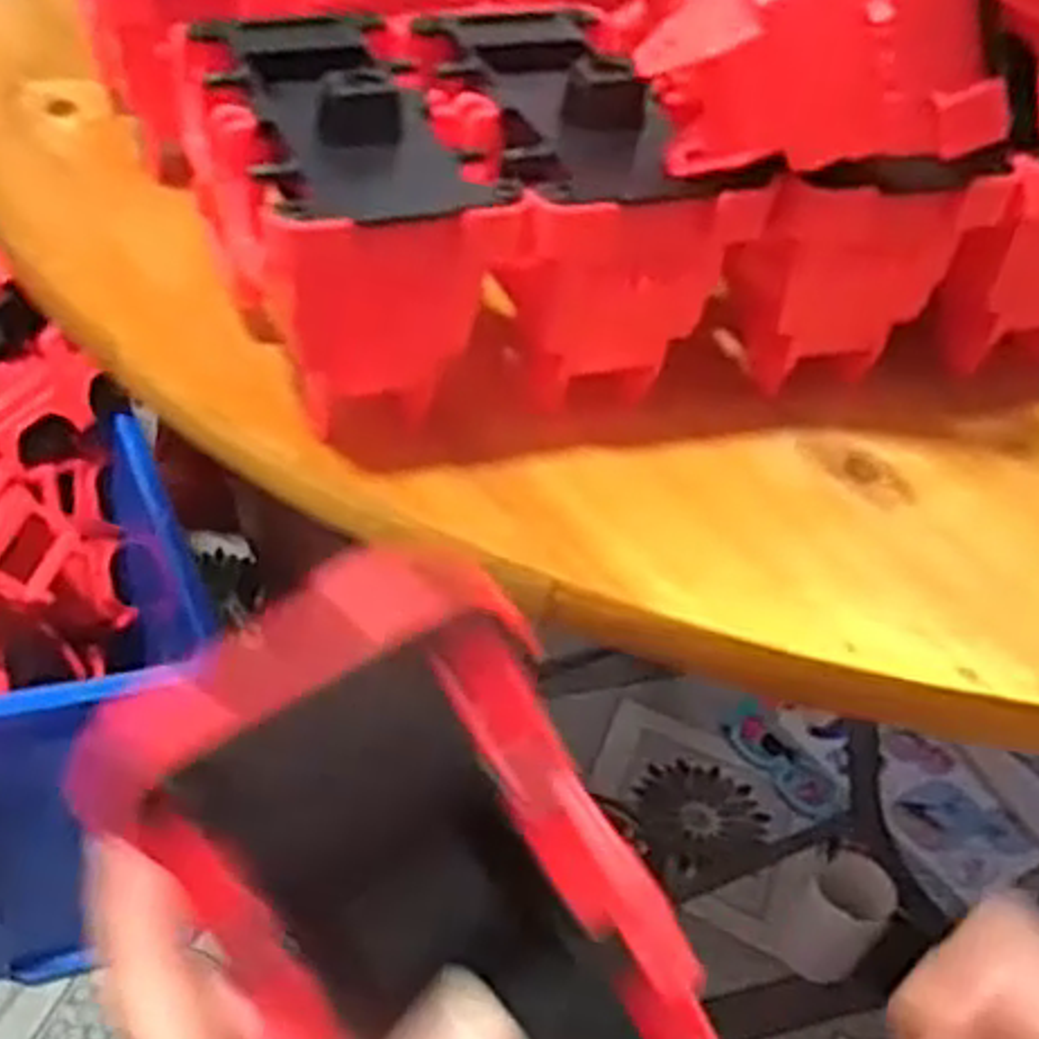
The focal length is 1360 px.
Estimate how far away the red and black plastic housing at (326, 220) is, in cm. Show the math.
Opposite edges: (198, 28), (441, 394)
True size ≈ 14.8 cm
Size in the image = sqrt((441 - 198)^2 + (394 - 28)^2) = 439 px
Distance = focal length * true size / size in the image = 1360 * 14.8 / 439 = 45.8 cm
